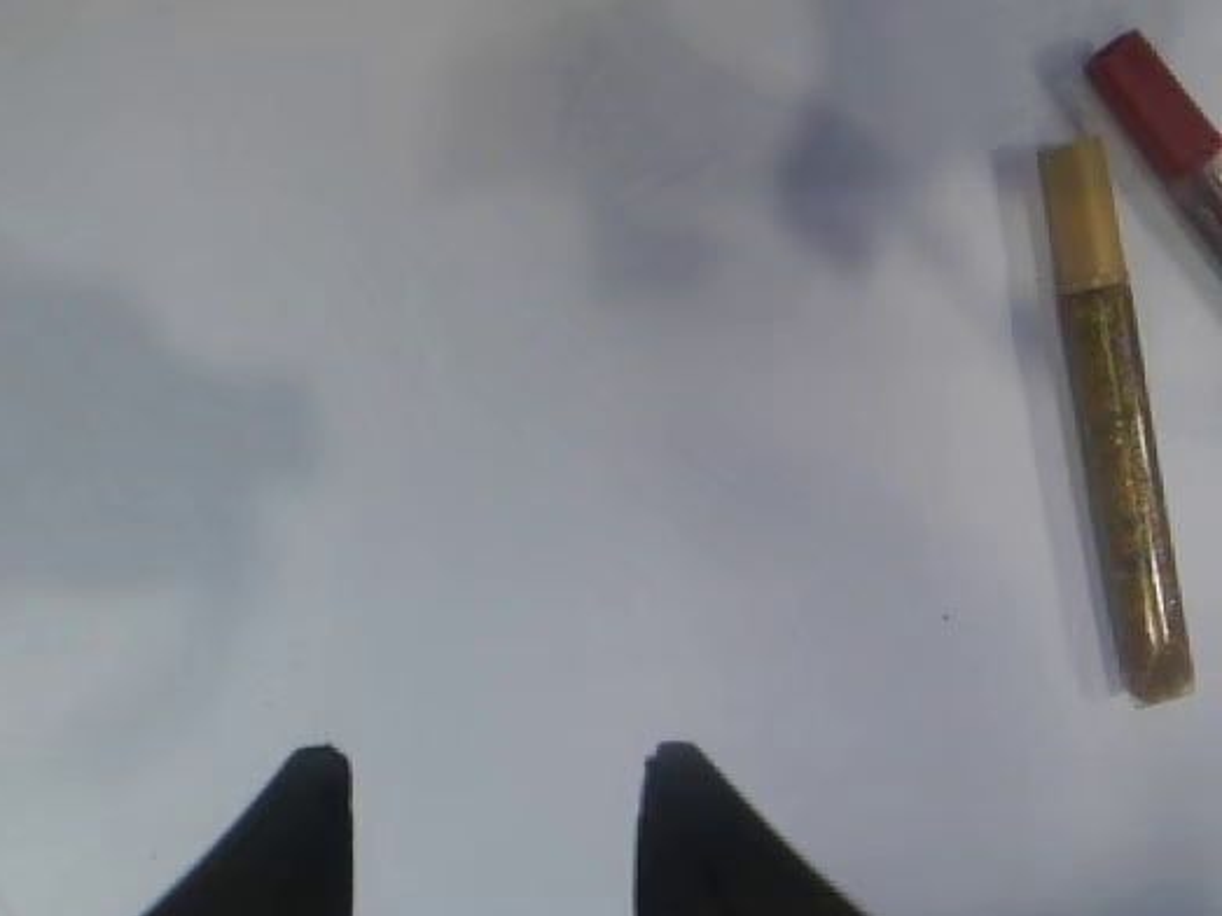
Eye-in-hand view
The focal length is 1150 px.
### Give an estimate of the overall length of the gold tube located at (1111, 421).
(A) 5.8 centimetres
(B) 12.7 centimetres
(B) 12.7 centimetres

